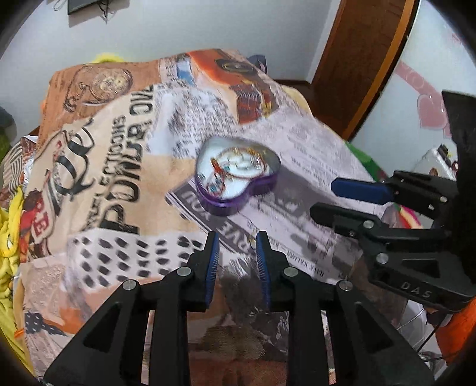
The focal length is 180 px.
The heart-shaped jewelry box seen at x=233, y=169 has a width of 93 mm.
Given the heart-shaped jewelry box seen at x=233, y=169 and the bed cover seen at x=113, y=209, the farther one from the lens is the heart-shaped jewelry box.
